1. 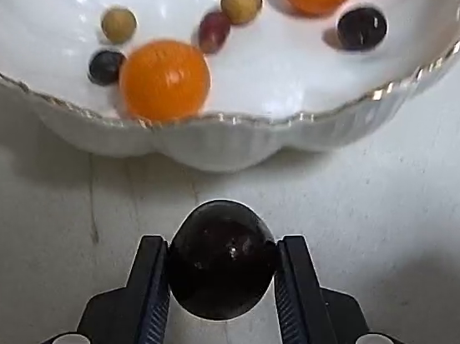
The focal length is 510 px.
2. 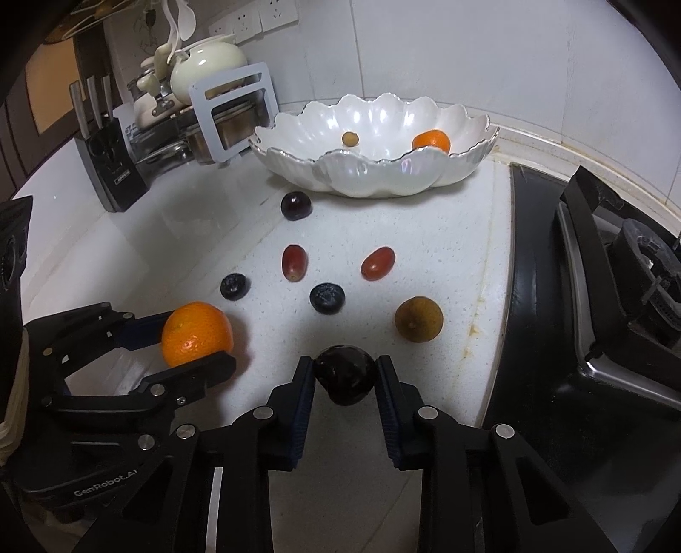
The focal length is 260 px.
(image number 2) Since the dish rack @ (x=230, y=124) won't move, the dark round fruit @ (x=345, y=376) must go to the left in the image to meet it.
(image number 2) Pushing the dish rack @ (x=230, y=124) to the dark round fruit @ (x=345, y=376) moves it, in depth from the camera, closer
